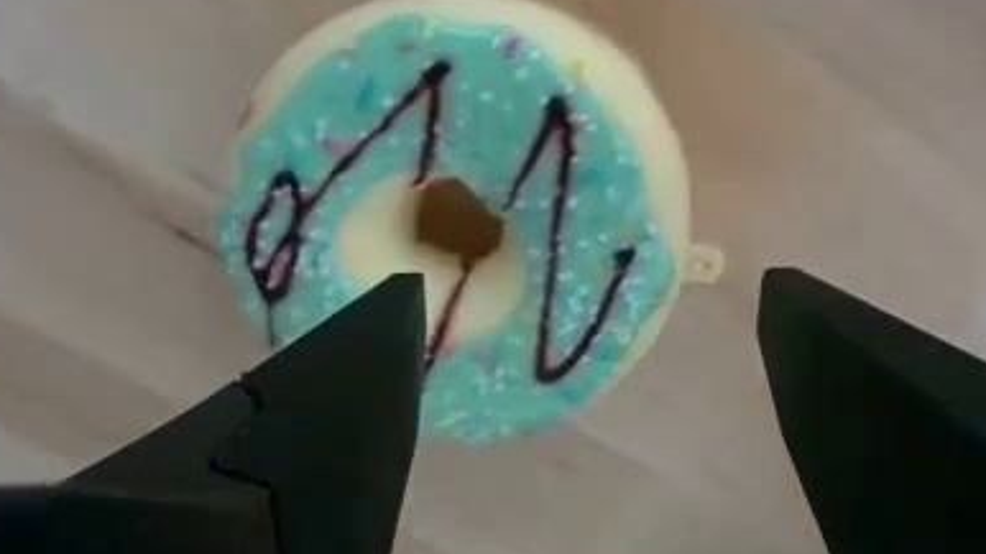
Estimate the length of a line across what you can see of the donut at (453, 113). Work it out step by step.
True span ≈ 7.6 cm
Edge pixels: (257, 90), (665, 317)
Span in the image = √((665 − 257)² + (317 − 90)²) = 467 px
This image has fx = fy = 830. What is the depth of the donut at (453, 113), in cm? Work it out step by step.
Depth = focal length × true span / span in the image = 830 × 7.6 / 467 = 13.5 cm
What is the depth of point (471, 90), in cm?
12.9
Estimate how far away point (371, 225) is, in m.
0.14
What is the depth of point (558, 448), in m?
0.18
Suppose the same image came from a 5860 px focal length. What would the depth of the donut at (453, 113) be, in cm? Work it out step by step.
Depth = focal length × true span / span in the image = 5860 × 7.6 / 467 = 95.4 cm
